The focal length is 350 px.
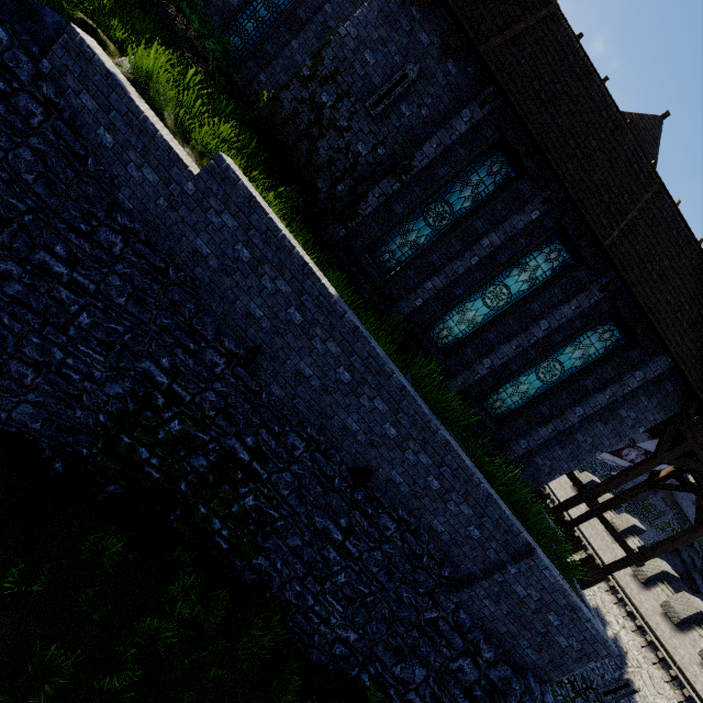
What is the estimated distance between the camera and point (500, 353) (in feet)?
35.2

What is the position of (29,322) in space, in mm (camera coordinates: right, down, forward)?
(-6116, -552, 6668)

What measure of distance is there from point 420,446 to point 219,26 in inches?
597

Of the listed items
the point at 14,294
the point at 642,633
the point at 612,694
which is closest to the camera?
the point at 14,294

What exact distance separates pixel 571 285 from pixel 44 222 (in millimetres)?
12687

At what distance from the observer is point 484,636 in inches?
323

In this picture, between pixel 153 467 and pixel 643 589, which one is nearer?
pixel 153 467

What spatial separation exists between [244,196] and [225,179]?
0.42m

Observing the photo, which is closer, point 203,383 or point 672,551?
point 203,383

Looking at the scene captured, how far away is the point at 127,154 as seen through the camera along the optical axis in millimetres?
6273

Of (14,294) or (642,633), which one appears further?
(642,633)

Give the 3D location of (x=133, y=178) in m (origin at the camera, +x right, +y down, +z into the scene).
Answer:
(-3.95, -3.14, 6.37)

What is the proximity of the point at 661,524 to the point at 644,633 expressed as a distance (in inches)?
1368

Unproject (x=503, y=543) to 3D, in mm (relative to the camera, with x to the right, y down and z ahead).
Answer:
(3307, 4167, 7641)

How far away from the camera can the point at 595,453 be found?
11.7m

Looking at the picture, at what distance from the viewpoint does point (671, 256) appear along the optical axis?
10672mm

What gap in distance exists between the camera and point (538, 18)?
9617 millimetres

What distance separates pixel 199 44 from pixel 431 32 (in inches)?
250

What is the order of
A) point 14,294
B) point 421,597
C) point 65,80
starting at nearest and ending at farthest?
1. point 65,80
2. point 14,294
3. point 421,597

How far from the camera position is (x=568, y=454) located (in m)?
11.8

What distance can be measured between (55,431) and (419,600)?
8.53m

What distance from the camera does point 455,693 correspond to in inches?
323

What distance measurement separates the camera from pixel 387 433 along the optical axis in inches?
284
